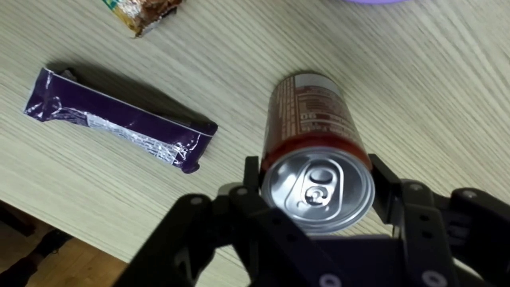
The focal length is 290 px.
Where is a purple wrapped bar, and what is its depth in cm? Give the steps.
Pixel: (123, 119)
Endpoints: (33, 88), (204, 150)
Apparent span = sqrt((204 - 33)^2 + (150 - 88)^2) = 182 px
Physical span ≈ 13.3 cm
Distance = focal length * physical span / apparent span = 290 * 13.3 / 182 = 21.2 cm
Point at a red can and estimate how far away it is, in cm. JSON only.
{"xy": [314, 107], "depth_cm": 16.1}
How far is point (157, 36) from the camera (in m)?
0.213
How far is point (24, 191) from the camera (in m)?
0.305
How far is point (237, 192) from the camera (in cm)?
12.3
